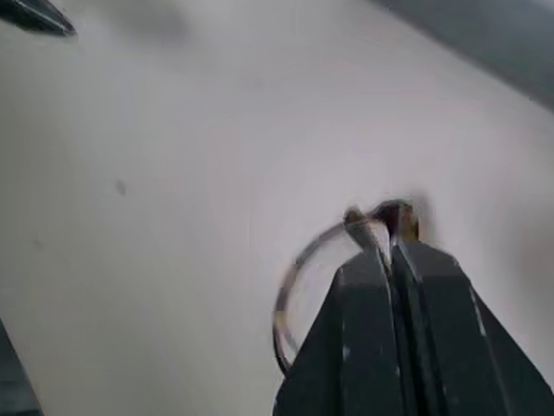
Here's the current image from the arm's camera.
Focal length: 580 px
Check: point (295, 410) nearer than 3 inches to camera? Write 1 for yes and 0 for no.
1

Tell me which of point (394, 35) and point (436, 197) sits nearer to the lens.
point (436, 197)

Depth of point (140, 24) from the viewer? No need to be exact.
about 10 inches

